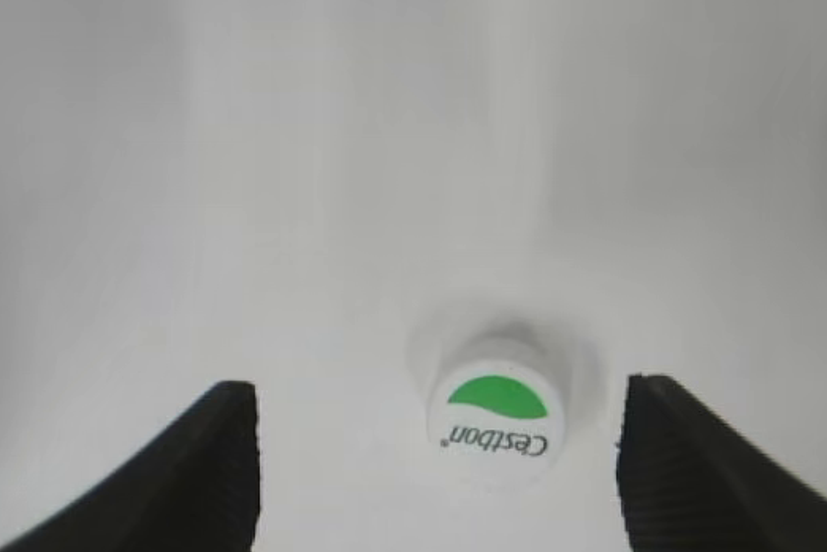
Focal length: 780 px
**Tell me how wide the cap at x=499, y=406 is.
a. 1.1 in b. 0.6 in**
a

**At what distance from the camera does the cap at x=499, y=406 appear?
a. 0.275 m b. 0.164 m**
b

